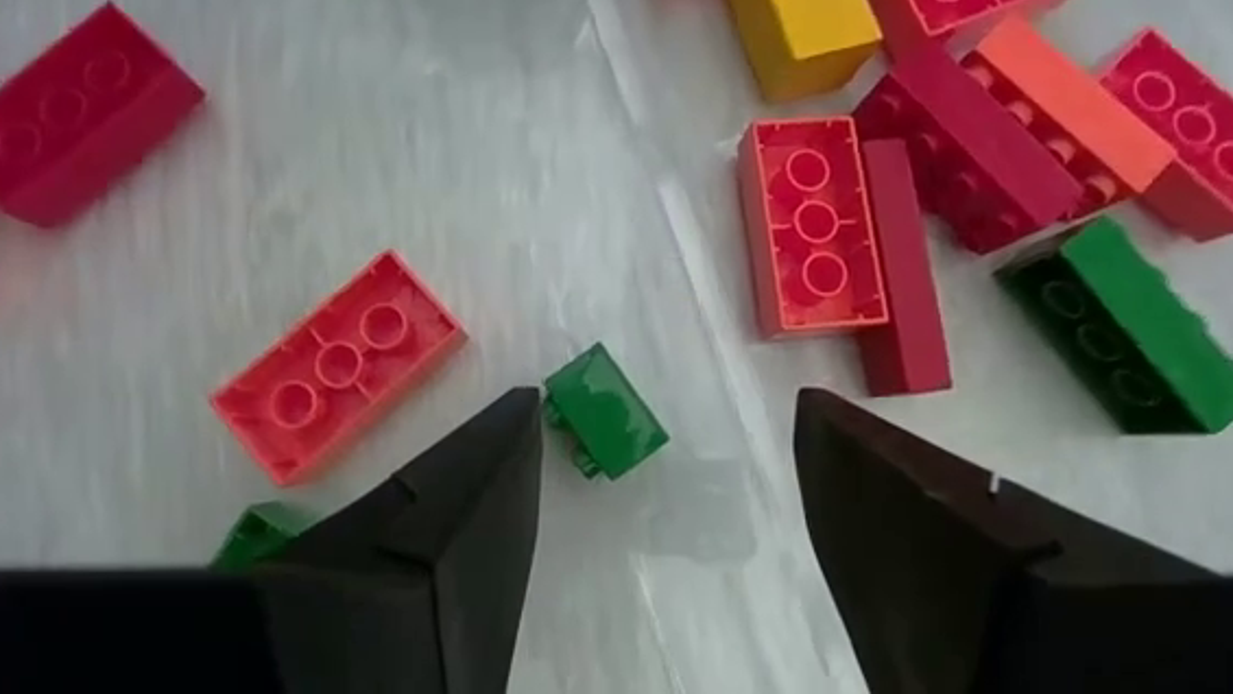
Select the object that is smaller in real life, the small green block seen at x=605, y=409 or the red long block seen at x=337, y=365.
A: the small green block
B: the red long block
A
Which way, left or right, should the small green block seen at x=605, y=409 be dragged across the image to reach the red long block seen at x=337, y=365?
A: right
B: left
B
